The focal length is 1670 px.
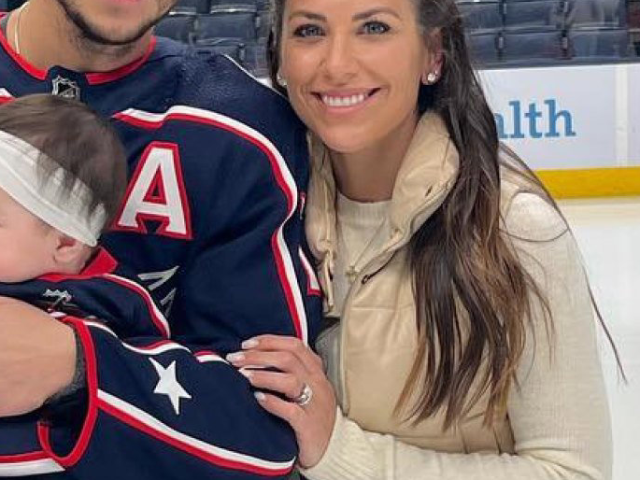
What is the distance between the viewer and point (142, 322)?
56.9 inches

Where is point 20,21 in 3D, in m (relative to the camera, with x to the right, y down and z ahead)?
(-0.28, -0.20, 1.52)

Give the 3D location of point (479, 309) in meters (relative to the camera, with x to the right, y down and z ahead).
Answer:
(0.14, 0.06, 1.49)

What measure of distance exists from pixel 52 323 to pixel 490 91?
732 cm

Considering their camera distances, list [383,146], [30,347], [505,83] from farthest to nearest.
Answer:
[505,83] → [383,146] → [30,347]

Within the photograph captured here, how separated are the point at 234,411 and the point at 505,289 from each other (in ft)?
0.92

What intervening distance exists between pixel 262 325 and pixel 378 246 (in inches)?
6.9

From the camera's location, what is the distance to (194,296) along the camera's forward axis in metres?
1.47

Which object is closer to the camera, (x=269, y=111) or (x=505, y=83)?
(x=269, y=111)

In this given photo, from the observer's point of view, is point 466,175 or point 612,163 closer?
point 466,175

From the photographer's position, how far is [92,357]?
4.48 feet

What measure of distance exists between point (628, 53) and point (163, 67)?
752 centimetres

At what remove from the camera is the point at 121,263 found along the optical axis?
1.52 meters

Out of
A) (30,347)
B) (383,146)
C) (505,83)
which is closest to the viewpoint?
(30,347)

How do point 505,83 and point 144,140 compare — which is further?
point 505,83

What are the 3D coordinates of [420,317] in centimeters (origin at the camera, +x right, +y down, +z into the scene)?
(9, 7, 153)

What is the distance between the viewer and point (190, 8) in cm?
860

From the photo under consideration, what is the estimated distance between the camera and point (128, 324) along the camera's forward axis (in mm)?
1438

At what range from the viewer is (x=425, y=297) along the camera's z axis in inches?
60.1

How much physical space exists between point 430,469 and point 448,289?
0.54 feet

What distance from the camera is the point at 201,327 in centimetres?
147

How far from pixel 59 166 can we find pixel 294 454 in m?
0.32

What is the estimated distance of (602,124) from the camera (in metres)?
8.85
